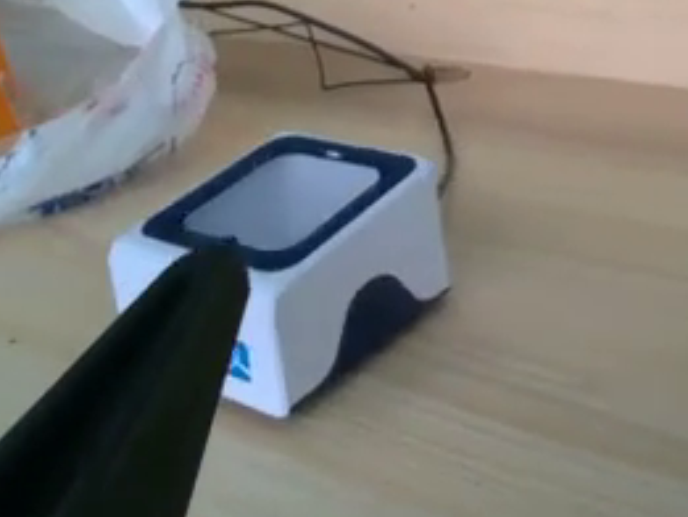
<question>Find the difference in distance from the camera, the spot at <581, 30> versus the spot at <341, 273>. Tell me briefly.</question>
<answer>About 31.7 cm.</answer>
<question>Estimate the distance from the camera to the spot at <286, 404>. Answer in a sentence.</question>
<answer>It's 32.7 cm away.</answer>
<question>what is distance of the spot at <510, 56> to the camera
Answer in a sentence.</question>
<answer>The camera is 70.7 cm from the spot at <510, 56>.</answer>
